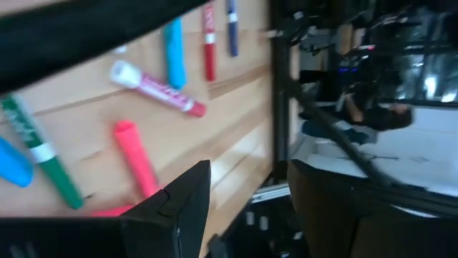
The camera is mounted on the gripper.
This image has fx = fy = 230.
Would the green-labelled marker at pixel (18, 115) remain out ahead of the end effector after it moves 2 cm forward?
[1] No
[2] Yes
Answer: [2]
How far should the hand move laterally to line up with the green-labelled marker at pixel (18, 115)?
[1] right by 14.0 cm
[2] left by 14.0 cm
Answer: [2]
